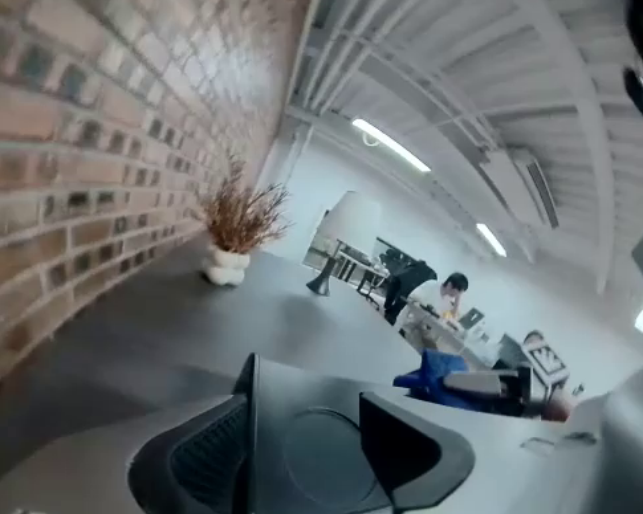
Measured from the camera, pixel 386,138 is 8 feet away.
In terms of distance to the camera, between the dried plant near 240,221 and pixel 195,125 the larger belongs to pixel 195,125.
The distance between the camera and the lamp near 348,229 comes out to 2 feet.
